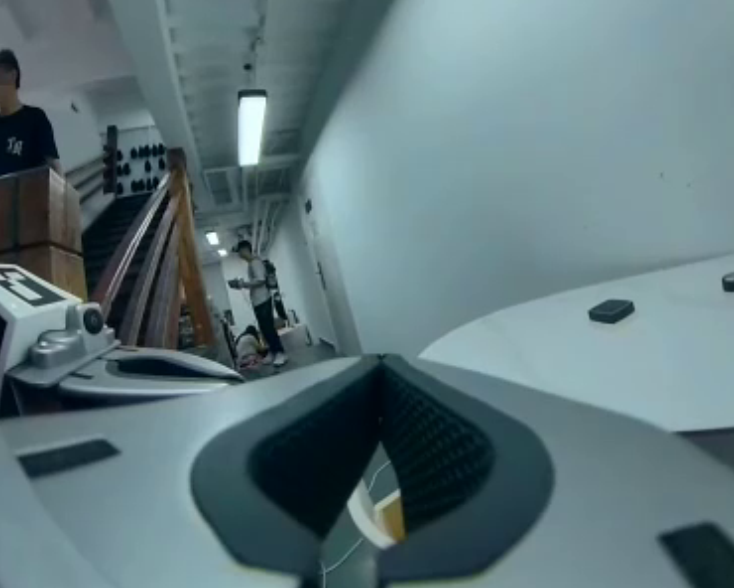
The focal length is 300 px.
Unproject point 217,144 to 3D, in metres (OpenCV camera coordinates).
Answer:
(-1.693, -1.570, 2.822)

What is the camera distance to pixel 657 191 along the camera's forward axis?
1.629ft

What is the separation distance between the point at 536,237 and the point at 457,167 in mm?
437

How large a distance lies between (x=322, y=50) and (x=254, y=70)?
554mm

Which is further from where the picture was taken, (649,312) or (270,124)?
(270,124)

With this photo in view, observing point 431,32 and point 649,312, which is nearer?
point 649,312

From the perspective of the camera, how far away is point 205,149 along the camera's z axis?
2863 millimetres

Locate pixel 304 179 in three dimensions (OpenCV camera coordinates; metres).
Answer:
(-0.748, -1.305, 3.271)

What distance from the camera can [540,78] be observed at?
63.1 cm

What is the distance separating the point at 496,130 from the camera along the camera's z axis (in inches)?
33.47

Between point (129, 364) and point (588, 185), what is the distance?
3.112 feet

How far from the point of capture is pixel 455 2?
0.74 m

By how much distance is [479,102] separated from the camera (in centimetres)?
86.2

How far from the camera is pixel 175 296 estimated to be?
1976 mm

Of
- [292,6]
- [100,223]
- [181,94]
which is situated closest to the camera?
[292,6]

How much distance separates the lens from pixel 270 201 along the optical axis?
4157 mm

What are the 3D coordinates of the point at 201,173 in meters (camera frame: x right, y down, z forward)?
(-1.986, -1.322, 3.081)

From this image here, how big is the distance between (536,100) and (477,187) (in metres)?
0.40

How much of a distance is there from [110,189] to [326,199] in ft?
12.90

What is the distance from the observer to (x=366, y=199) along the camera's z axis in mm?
1951

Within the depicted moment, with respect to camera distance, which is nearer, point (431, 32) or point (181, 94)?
point (431, 32)

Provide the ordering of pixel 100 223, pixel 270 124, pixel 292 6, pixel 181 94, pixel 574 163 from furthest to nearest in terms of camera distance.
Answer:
1. pixel 100 223
2. pixel 270 124
3. pixel 181 94
4. pixel 292 6
5. pixel 574 163

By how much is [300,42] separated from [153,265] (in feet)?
5.84
